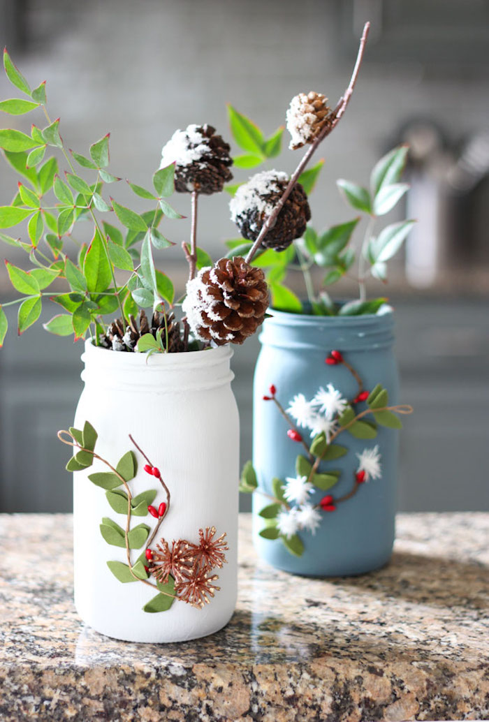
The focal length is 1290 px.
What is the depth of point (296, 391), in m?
0.859
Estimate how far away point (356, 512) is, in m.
0.868
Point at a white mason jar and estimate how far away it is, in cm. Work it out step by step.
Pixel: (186, 466)
Edge pixels: (147, 639), (167, 354)
Apparent size = √((167 − 147)² + (639 − 354)²) = 286 px
Actual size ≈ 16.7 cm
Depth = focal length × actual size / apparent size = 1290 × 16.7 / 286 = 75.3 cm
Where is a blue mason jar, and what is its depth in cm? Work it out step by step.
Pixel: (279, 452)
Edge pixels: (318, 316), (335, 574)
Apparent size = √((335 − 318)² + (574 − 316)²) = 259 px
Actual size ≈ 17.3 cm
Depth = focal length × actual size / apparent size = 1290 × 17.3 / 259 = 86.2 cm
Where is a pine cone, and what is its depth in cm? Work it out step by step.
Pixel: (226, 301)
Edge pixels: (197, 336), (254, 268)
Apparent size = √((254 − 197)² + (336 − 268)²) = 89 px
Actual size ≈ 4.9 cm
Depth = focal length × actual size / apparent size = 1290 × 4.9 / 89 = 71.0 cm
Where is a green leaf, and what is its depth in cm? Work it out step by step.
Pixel: (388, 169)
Edge pixels: (372, 194), (406, 146)
Apparent size = √((406 − 372)² + (194 − 146)²) = 59 px
Actual size ≈ 4.2 cm
Depth = focal length × actual size / apparent size = 1290 × 4.2 / 59 = 91.8 cm
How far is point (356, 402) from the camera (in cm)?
85.7
